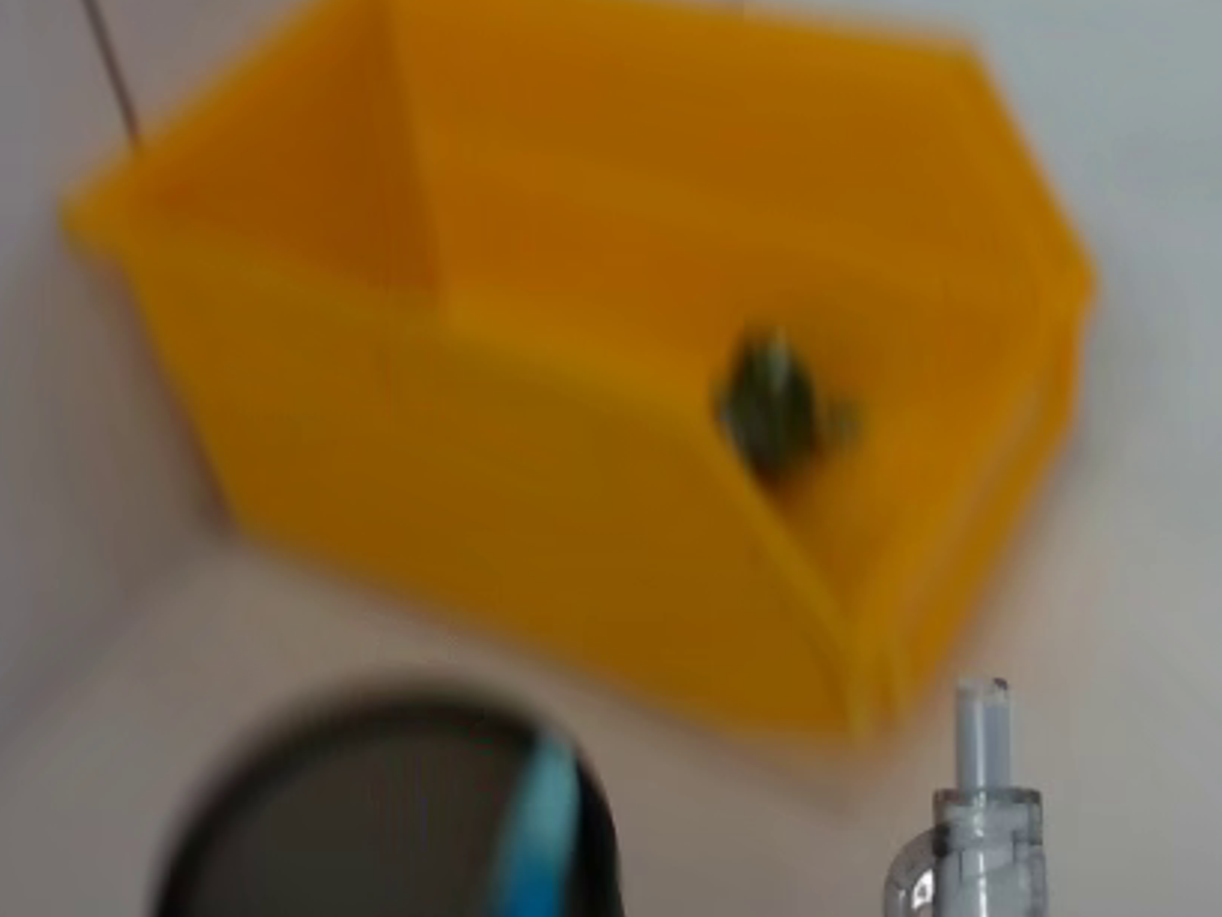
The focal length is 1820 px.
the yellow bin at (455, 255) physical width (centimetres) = 23.6
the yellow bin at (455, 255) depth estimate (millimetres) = 560
